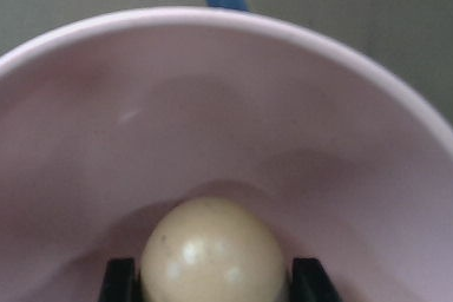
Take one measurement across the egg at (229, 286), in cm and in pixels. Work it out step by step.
Actual size: about 3.8 cm
Opposite edges: (140, 285), (286, 288)
Apparent size = sqrt((286 - 140)^2 + (288 - 285)^2) = 146 px
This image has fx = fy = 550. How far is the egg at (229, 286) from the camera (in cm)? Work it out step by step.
Distance = focal length * actual size / apparent size = 550 * 3.8 / 146 = 14.3 cm
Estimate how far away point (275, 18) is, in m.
0.154
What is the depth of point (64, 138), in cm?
15.7
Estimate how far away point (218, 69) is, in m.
0.141
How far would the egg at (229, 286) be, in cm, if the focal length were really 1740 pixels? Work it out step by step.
Distance = focal length * actual size / apparent size = 1740 * 3.8 / 146 = 45.3 cm
